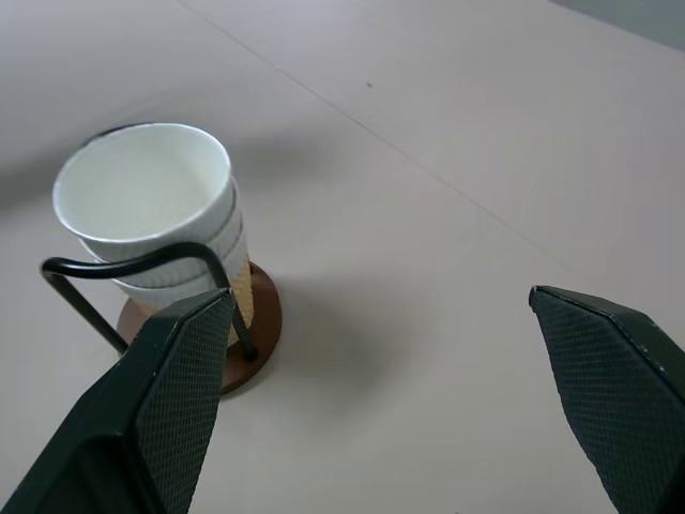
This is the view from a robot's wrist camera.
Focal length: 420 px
<question>From this vantage point, how far off is pixel x=353, y=230?</question>
<answer>12.6 inches.</answer>
<question>From this vantage point, how far off is pixel x=553, y=347?</question>
<answer>3.7 inches.</answer>
<question>From this vantage point, how far off is pixel x=210, y=84?</question>
<answer>17.0 inches.</answer>
<question>From this vantage point, how far off is pixel x=196, y=181?</question>
<answer>7.7 inches.</answer>
<question>From this vantage point, how far off is pixel x=128, y=261?</question>
<answer>6.2 inches.</answer>
<question>From this vantage point, how far off is pixel x=109, y=259?</question>
<answer>6.8 inches.</answer>
<question>How far away from the viewer does pixel x=93, y=157 sit?</question>
<answer>7.4 inches.</answer>
